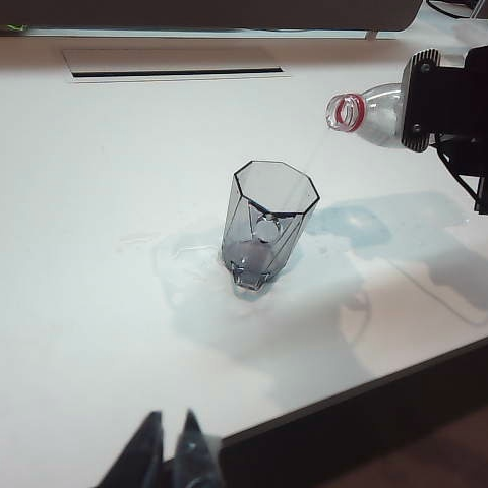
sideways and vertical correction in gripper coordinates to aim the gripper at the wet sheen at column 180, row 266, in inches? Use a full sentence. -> The alignment correction needed for the wet sheen at column 180, row 266 in the end effector's frame is 1.3 in left and 6.7 in down.
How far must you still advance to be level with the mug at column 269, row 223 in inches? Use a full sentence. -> The approach depth from the fingertips to the mug at column 269, row 223 is about 11.8 in.
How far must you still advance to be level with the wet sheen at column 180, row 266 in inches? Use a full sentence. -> The approach depth from the fingertips to the wet sheen at column 180, row 266 is about 13.3 in.
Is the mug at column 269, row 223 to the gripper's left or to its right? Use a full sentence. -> To line up with the mug at column 269, row 223, the gripper must shift right.
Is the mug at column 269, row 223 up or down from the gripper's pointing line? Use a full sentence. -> To aim directly at the mug at column 269, row 223, the end effector must shift, in its own frame, down.
